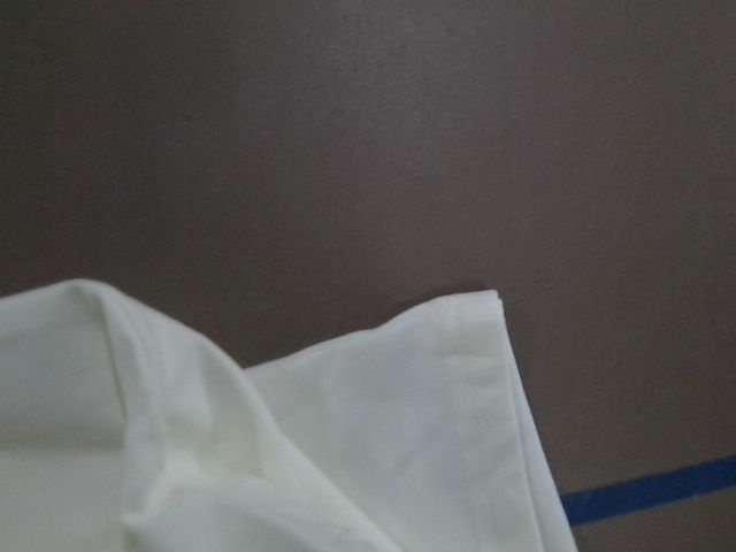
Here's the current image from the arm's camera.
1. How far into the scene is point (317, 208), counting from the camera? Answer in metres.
around 0.17 metres
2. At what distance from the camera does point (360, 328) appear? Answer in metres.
around 0.16 metres
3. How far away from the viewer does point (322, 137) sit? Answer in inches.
around 7 inches
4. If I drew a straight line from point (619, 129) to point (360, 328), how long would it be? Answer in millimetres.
around 115 millimetres
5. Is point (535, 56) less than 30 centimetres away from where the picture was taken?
yep
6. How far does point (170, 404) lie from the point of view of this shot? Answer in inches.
around 6 inches
